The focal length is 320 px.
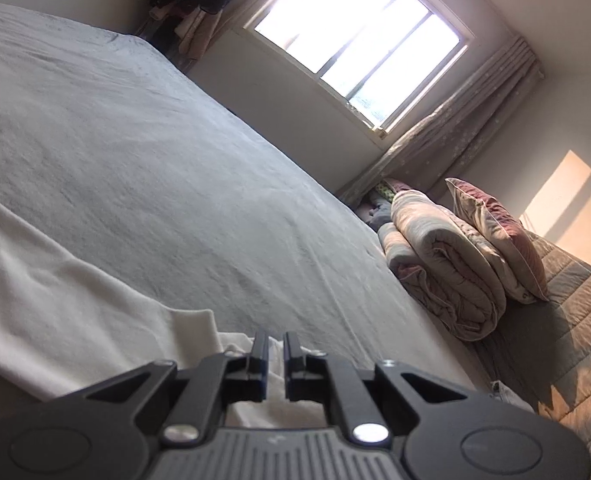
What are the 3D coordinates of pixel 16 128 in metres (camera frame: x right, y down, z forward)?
(-0.262, -0.115, 0.210)

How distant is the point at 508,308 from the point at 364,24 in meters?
2.270

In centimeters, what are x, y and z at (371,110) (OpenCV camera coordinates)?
(62.3, -104.7, 243.1)

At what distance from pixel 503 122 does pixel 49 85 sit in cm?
290.0

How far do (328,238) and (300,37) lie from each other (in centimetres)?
217.0

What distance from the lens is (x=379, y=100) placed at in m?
2.400

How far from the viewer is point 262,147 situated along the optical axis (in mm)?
1140

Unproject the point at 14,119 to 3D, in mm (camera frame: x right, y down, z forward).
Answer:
(-275, -128, 215)

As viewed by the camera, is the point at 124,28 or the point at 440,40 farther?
the point at 440,40

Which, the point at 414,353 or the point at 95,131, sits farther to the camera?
the point at 414,353

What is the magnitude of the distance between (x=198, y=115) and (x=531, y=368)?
1.353 m

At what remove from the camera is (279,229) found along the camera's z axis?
53.4cm

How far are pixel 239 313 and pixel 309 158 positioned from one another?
7.344 ft

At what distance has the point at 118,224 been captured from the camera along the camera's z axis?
23.8 centimetres

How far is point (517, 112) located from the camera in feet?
7.044

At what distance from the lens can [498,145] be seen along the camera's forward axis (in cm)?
218.3

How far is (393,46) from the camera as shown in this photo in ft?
7.247

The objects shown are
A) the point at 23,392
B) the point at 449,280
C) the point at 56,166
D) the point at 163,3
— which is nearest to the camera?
the point at 23,392

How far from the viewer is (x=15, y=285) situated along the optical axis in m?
0.126

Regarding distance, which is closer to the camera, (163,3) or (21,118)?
(21,118)

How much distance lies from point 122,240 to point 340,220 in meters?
0.892

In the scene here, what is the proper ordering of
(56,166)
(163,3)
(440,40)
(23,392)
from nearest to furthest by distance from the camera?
(23,392) → (56,166) → (163,3) → (440,40)

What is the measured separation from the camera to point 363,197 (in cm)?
232.1
